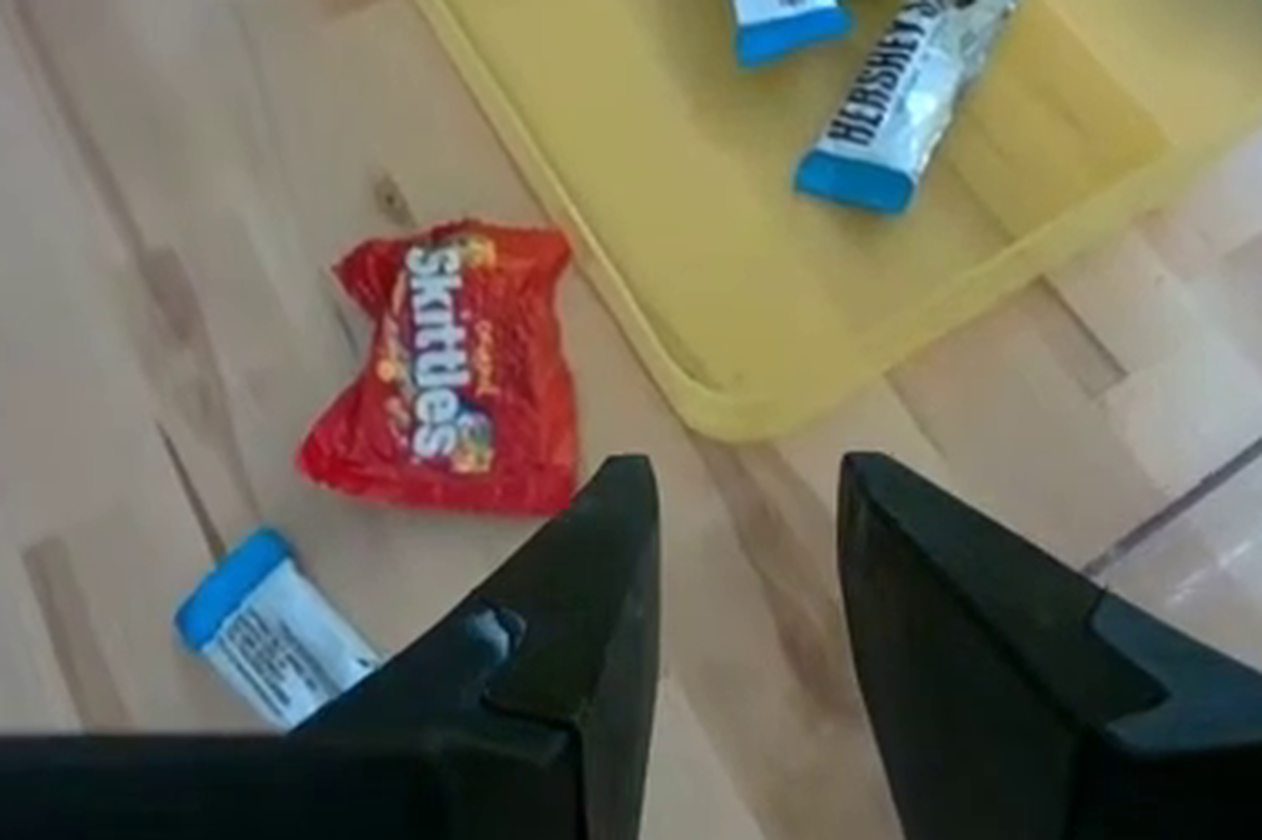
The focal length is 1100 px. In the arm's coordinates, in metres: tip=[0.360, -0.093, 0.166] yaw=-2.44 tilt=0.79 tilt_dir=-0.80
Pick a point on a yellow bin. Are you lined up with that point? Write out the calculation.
Yellow bin: at (778, 296)
Where the gripper would land, going straight down: (760, 698)
Gap right in the image ≈ 0.007 m
Gap up in the image ≈ 0.106 m
Image right, in the arm's axes = (cos(yaw), sin(yaw)) = (cos(-2.44), sin(-2.44)) = (-0.764, -0.645)
Image up, in the arm's axes = (-sin(yaw), cos(yaw)) = (0.645, -0.764)
Move = gap right × image right + gap up × image up = 0.007 × (-0.764, -0.645) + 0.106 × (0.645, -0.764) = (0.063, -0.085) m
Target = tip + move = (0.360, -0.093) + (0.063, -0.085) = (0.423, -0.178) m
Distance to move = √(0.063² + (-0.085)²) = 0.106 m
Lined up (within 0.02 m)? 0.106 ≥ 0.02, so no
